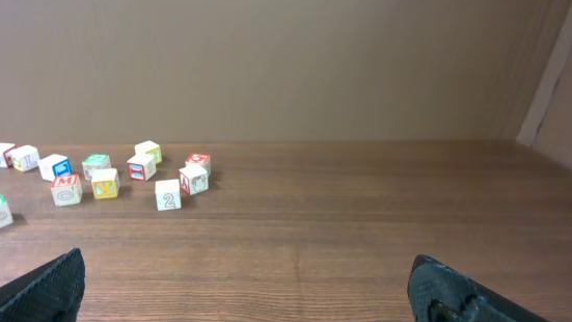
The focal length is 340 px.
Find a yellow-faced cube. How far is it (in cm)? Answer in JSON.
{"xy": [106, 176], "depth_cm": 46.1}
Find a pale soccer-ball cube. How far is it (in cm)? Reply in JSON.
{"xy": [66, 184], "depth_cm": 44.3}
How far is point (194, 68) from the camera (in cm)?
57.9
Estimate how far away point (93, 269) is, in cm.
34.5
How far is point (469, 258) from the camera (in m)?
0.359
